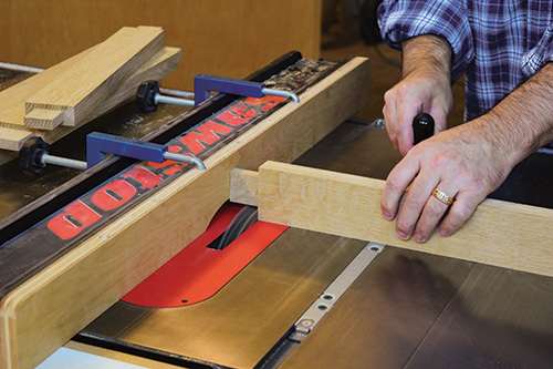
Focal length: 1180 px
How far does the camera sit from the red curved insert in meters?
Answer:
approximately 1.42 m
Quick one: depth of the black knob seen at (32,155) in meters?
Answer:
approximately 1.58 m
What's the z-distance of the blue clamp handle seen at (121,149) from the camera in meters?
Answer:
approximately 1.49 m
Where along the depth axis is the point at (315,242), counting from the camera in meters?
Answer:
approximately 1.47 m
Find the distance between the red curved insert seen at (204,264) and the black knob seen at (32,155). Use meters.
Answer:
approximately 0.32 m
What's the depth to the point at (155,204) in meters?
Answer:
approximately 1.39 m
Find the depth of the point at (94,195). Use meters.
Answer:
approximately 1.42 m
